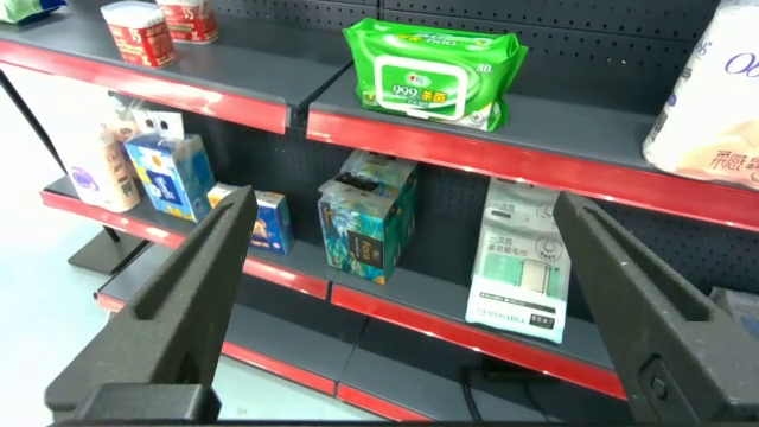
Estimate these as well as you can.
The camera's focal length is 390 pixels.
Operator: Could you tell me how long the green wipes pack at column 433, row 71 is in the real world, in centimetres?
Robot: 19.0 cm
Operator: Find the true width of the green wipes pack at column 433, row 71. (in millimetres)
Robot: 107 mm
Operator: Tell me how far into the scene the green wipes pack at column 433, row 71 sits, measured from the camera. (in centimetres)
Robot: 45.0 cm
